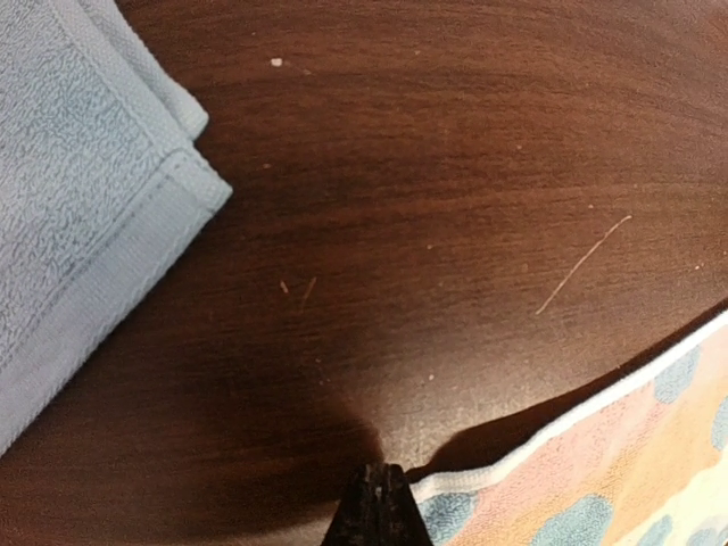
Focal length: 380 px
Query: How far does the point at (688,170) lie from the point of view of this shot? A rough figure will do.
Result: About 0.12 meters.
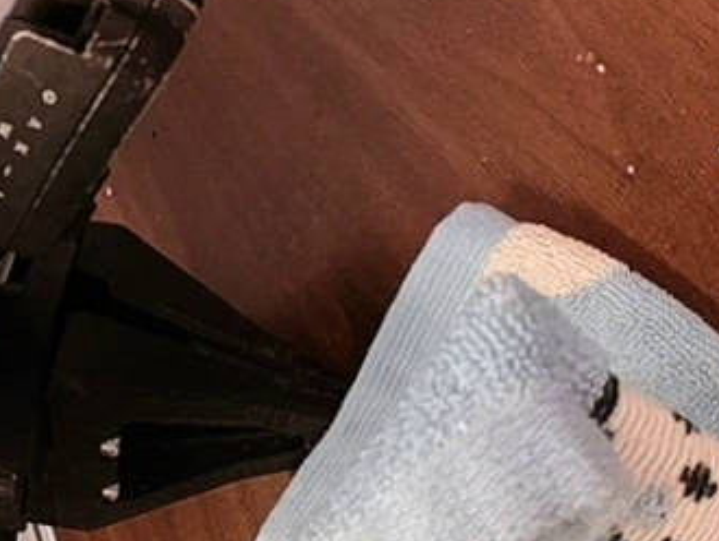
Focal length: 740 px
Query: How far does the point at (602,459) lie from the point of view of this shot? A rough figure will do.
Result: About 0.09 meters.
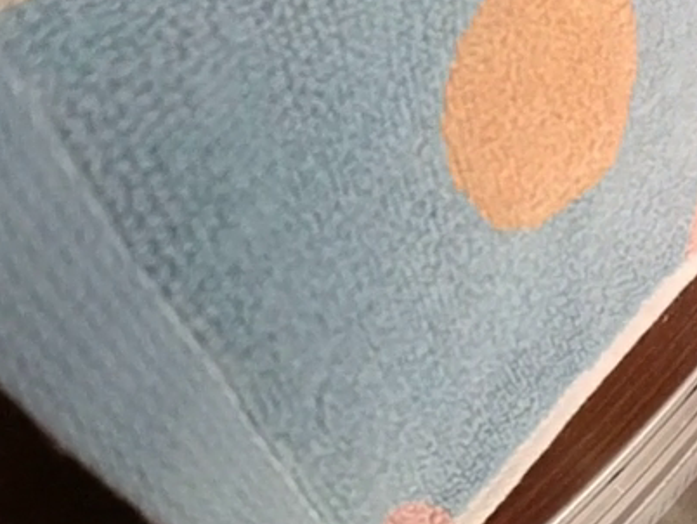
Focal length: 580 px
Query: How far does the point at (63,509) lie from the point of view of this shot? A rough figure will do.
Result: About 0.07 meters.
